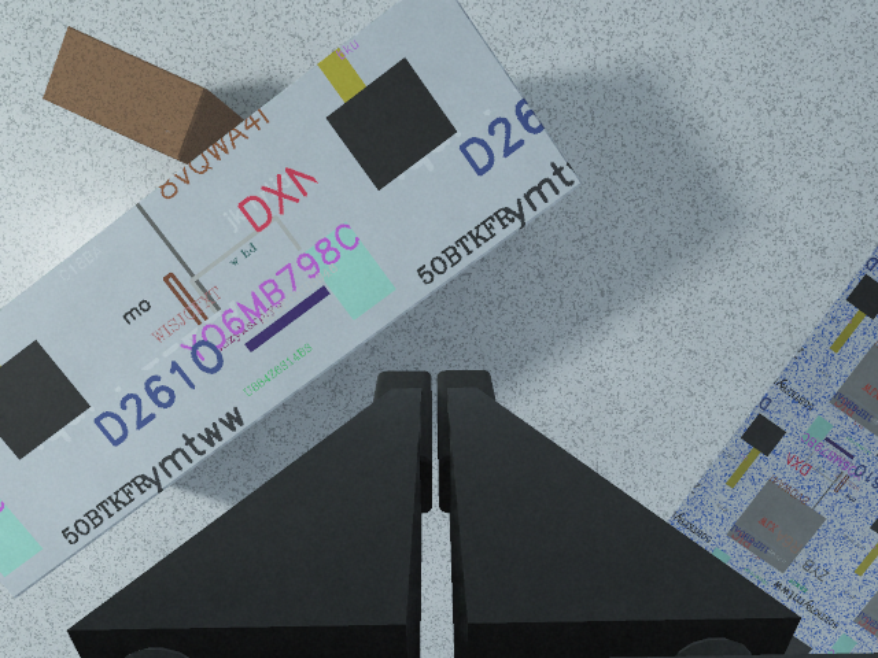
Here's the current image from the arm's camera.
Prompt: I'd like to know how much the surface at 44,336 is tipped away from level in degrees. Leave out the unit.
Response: 0

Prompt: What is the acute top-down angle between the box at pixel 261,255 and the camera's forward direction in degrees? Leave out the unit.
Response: 57

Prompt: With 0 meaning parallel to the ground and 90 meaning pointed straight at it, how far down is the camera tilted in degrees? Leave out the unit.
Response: 84

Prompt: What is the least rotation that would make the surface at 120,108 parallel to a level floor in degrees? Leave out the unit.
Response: 0

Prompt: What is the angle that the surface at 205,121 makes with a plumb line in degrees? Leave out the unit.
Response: 0

